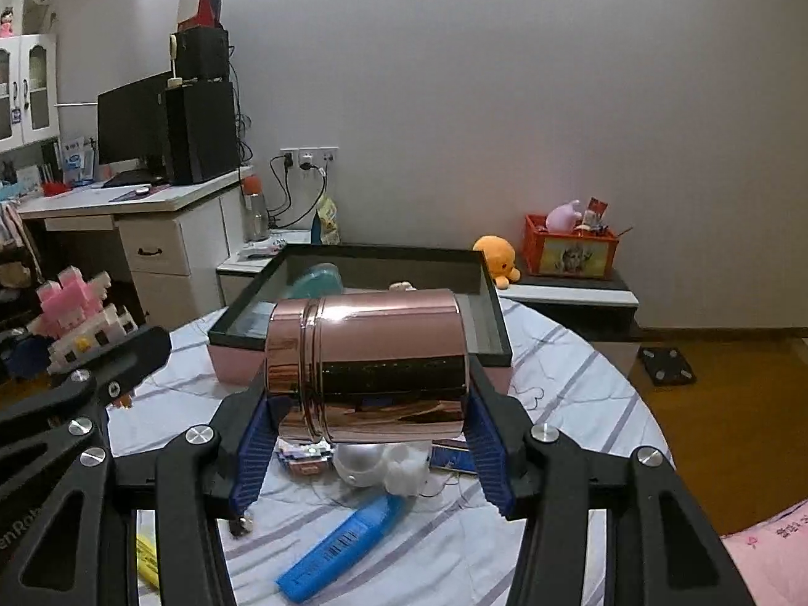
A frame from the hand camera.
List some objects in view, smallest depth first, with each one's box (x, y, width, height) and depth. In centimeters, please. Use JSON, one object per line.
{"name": "blue tube", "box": [276, 494, 129, 110], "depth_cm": 18.6}
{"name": "white cotton ball", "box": [384, 442, 47, 54], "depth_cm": 21.5}
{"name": "pink and black box", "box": [208, 244, 304, 149], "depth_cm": 33.0}
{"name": "orange plush toy", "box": [473, 235, 48, 54], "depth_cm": 115.1}
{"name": "red storage box", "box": [523, 214, 95, 65], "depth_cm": 116.9}
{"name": "black computer tower", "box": [161, 80, 79, 105], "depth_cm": 119.2}
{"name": "black computer monitor", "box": [97, 72, 74, 114], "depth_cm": 137.0}

